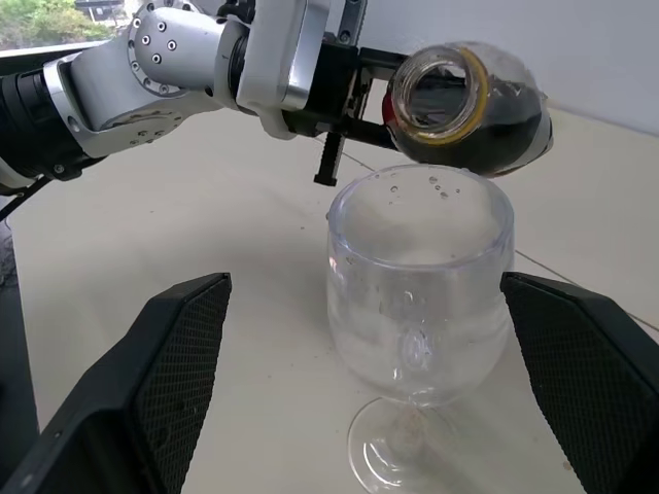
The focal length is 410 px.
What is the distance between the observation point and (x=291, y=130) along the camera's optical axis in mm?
218

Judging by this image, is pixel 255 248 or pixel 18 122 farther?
pixel 255 248

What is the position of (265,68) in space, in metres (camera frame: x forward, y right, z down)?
(0.167, -0.024, -0.073)

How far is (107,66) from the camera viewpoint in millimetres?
226

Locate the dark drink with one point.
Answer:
(500, 116)

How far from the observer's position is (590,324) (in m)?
0.07

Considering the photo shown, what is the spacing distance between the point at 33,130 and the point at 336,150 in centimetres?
17.5

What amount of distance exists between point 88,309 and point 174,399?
0.31 metres

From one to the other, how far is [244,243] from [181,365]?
1.064ft

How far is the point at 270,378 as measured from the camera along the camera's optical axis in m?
0.27

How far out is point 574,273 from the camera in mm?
339

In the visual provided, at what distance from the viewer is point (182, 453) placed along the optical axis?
0.233 ft

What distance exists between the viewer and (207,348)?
86mm

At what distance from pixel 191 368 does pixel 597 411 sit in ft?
0.24

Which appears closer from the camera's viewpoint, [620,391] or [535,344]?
[620,391]

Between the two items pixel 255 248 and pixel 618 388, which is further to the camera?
pixel 255 248

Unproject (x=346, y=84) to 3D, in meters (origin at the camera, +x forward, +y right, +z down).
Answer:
(0.188, 0.011, -0.075)

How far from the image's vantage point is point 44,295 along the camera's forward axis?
0.34 m
